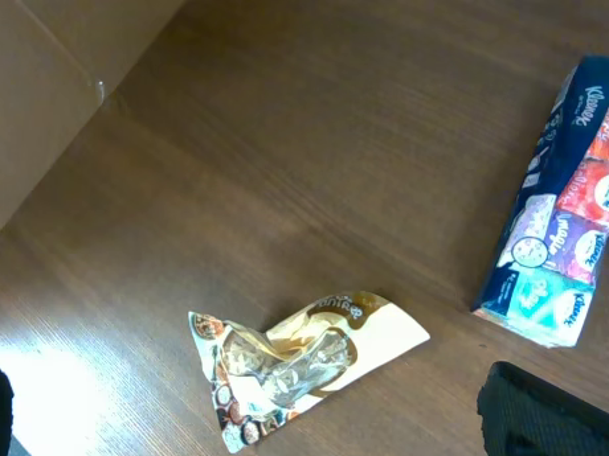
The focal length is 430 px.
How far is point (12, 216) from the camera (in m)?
0.57
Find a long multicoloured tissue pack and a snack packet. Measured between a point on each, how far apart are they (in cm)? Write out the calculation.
Long multicoloured tissue pack: pixel (575, 190), depth ≈ 36.6 cm
Snack packet: pixel (274, 370), depth ≈ 39.2 cm
Difference across the image ≈ 30.4 cm
Depth difference = 39.2 - 36.6 = 2.6 cm
Straight-line distance = √(difference across the image² + depth difference²) = √(30.4² + 2.6²) = 30.5 cm
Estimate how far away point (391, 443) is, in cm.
39.4
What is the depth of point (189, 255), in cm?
49.6
